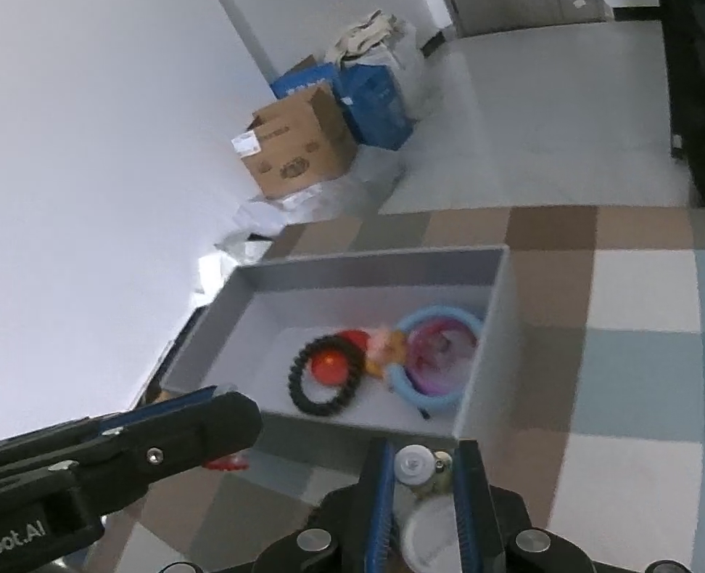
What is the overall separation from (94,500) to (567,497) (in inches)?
6.84

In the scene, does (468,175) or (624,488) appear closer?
(624,488)

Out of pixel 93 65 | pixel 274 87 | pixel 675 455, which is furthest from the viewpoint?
pixel 274 87

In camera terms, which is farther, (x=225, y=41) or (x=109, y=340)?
(x=225, y=41)

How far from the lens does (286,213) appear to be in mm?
1176

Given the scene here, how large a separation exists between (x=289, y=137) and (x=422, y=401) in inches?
41.16

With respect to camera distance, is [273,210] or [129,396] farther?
[273,210]

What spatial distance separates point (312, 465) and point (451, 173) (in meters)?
1.103

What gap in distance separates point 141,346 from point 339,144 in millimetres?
728

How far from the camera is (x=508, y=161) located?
1.139m

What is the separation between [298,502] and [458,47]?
2451 mm

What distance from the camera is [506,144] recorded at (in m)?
1.206

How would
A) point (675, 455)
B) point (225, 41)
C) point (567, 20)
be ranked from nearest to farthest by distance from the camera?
point (675, 455) → point (225, 41) → point (567, 20)

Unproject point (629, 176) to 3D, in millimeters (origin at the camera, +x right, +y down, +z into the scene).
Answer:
(637, -279, 891)

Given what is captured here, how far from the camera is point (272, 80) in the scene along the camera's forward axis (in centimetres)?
136.2

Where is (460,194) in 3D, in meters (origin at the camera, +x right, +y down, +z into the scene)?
(0.273, -0.241, 1.114)

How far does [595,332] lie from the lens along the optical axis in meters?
0.207

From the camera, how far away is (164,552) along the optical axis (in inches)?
9.12

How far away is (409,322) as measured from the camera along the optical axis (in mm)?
233

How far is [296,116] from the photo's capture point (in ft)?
3.560

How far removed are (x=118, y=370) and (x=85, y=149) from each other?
53.7 centimetres

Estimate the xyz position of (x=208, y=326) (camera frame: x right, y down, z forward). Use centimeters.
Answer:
(-9.2, 2.3, 27.3)

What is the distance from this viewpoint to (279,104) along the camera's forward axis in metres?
1.199
